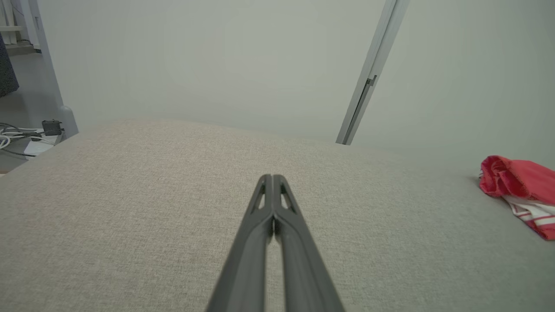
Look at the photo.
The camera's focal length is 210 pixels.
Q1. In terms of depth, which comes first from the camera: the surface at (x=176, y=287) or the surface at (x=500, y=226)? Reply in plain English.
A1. Of the two, the surface at (x=176, y=287) and the surface at (x=500, y=226), the one nearest the camera is the surface at (x=176, y=287).

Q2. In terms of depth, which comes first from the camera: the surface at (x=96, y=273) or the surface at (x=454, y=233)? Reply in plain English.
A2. Of the two, the surface at (x=96, y=273) and the surface at (x=454, y=233), the one nearest the camera is the surface at (x=96, y=273).

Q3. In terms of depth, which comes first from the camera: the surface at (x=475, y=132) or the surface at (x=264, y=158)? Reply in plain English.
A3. Of the two, the surface at (x=475, y=132) and the surface at (x=264, y=158), the one nearest the camera is the surface at (x=264, y=158).

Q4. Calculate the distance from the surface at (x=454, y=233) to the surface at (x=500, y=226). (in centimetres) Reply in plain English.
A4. The actual distance between the surface at (x=454, y=233) and the surface at (x=500, y=226) is close to 10.9 cm.

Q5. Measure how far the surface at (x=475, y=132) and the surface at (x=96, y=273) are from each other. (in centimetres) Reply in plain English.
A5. A straight line from the surface at (x=475, y=132) to the surface at (x=96, y=273) would be 110.2 cm long.

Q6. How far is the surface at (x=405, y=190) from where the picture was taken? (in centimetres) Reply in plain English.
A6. The distance from the camera to the surface at (x=405, y=190) is 34.2 cm.

